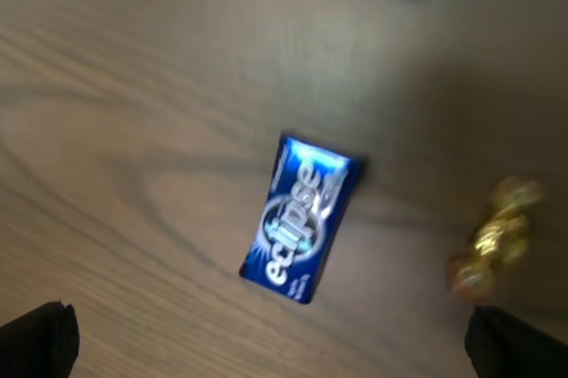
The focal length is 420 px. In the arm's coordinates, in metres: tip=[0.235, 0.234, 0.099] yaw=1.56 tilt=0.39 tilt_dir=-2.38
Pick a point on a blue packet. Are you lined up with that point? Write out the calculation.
Blue packet: pixel (301, 220)
Where the gripper would land: (336, 206)
Error right in the image ≈ -0.015 m
Error up in the image ≈ -0.008 m
Image right, in the arm's axes = (cos(yaw), sin(yaw)) = (cos(1.56), sin(1.56)) = (0.011, 1.000)
Image up, in the arm's axes = (-sin(yaw), cos(yaw)) = (-1.000, 0.011)
Move = error right × image right + error up × image up = -0.015 × (0.011, 1.000) + (-0.008) × (-1.000, 0.011) = (0.008, -0.015) m
Goal = tip + move = (0.235, 0.234) + (0.008, -0.015) = (0.243, 0.219) m
Length of the move = √(0.008² + (-0.015)²) = 0.017 m
Lined up (within 0.02 m)? 0.017 < 0.02, so yes
